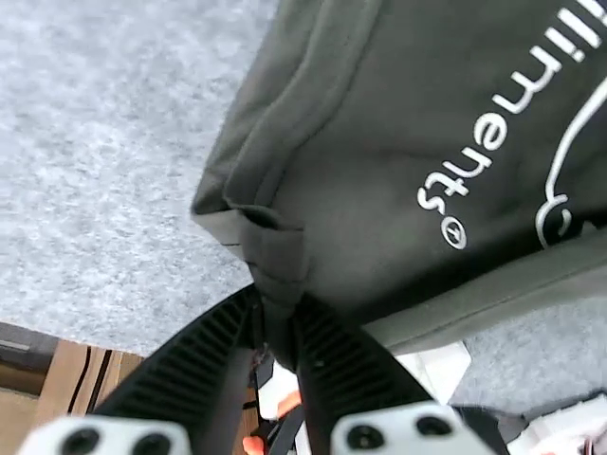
**Work out how far the spot at pixel 94,58 is from the camera's viewpoint. Roughly is fine.**
5 inches.

**Of the two, the spot at pixel 125,331 and the spot at pixel 544,337, which is closest to the camera?**
The spot at pixel 125,331.

**Give me the range from the camera to the spot at pixel 143,369. Roughly is fine.**
4 inches.

**Tell me the distance between the camera and the spot at pixel 160,208. Roughly is fine.**
6 inches.

**The spot at pixel 551,152 is less than 3 inches from camera, true? (yes/no)**
No.

